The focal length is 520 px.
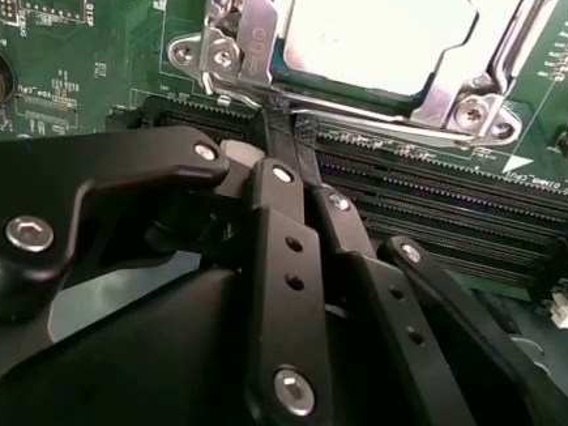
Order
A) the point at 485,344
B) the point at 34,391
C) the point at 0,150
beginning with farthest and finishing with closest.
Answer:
the point at 485,344 > the point at 0,150 > the point at 34,391

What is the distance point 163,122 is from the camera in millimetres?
154

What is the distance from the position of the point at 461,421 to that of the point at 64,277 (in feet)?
0.187

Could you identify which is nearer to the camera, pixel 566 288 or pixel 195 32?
pixel 195 32

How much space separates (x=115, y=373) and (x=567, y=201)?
0.146 m

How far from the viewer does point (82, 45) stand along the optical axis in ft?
0.482

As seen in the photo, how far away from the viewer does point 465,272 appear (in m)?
0.184

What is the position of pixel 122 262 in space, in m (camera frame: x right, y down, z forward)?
(-0.033, 0.010, 0.103)

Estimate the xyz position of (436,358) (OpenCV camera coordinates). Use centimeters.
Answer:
(2.3, 2.2, 8.4)

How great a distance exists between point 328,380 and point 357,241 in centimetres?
4.8

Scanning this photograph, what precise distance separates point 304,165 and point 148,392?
0.267 feet

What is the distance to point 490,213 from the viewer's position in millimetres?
167

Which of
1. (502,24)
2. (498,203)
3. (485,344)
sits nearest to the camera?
(485,344)

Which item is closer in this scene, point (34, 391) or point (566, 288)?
point (34, 391)

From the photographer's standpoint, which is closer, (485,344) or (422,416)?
(422,416)

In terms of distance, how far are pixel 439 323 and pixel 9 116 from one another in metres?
0.147

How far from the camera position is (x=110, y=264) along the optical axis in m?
0.101

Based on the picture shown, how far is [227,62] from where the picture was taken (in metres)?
0.140

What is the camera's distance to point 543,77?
0.141 meters

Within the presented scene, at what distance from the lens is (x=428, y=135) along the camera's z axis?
153mm

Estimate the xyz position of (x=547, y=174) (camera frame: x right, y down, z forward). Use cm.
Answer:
(7.8, -1.2, 16.0)

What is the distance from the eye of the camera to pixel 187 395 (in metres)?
0.066

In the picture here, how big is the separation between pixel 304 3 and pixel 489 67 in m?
0.051
